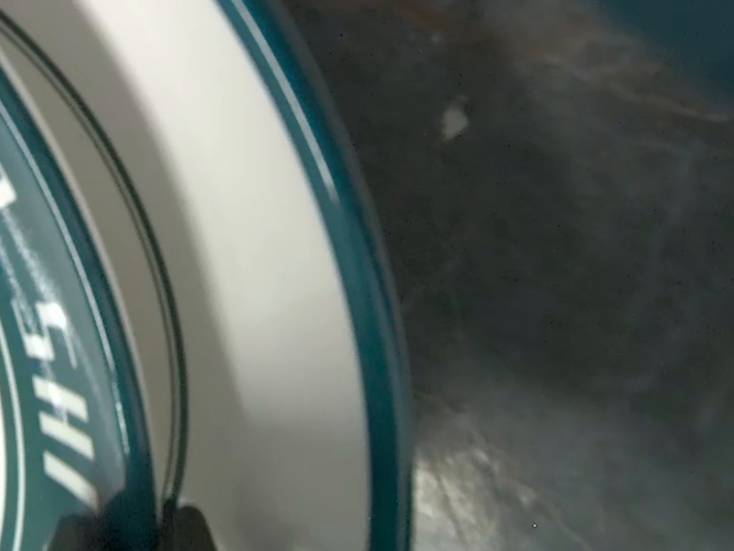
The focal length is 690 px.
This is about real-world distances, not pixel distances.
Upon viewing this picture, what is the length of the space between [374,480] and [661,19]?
0.210 ft

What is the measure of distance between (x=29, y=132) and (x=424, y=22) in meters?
0.055

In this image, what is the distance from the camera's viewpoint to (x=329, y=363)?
0.316 feet

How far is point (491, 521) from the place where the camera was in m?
0.123

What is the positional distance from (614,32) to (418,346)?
0.047 meters

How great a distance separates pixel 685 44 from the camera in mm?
97

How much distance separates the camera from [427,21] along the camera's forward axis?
9.8 cm

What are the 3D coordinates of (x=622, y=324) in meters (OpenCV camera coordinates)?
(0.031, 0.005, 0.111)

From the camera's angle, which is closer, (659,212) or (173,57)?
(173,57)

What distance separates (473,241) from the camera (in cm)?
10.8

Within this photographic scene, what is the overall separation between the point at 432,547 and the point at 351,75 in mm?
70

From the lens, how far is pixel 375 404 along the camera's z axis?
0.324ft

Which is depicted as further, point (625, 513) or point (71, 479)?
point (625, 513)

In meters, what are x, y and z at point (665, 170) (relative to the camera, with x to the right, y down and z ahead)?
(0.035, -0.013, 0.104)

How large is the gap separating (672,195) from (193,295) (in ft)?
0.202

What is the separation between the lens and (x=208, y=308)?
3.73 inches

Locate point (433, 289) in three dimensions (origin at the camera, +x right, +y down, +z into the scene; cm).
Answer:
(0.8, 0.1, 11.1)

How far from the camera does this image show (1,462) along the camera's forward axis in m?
0.101

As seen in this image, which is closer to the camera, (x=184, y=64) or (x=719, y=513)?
(x=184, y=64)

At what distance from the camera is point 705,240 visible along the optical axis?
10.7 cm

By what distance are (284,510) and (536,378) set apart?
40 mm
